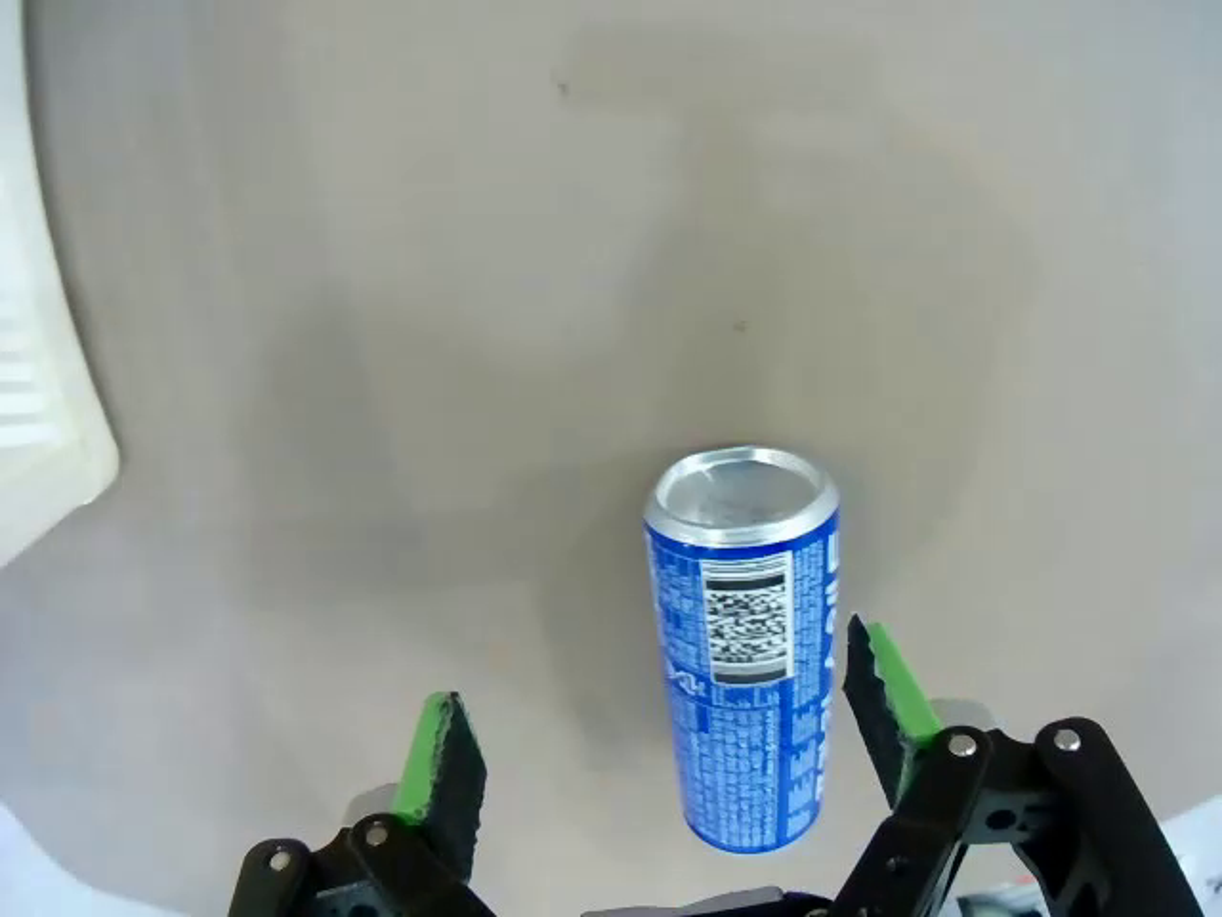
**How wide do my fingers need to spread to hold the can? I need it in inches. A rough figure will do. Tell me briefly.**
A grasp on the can requires a jaw opening of about 2 in.

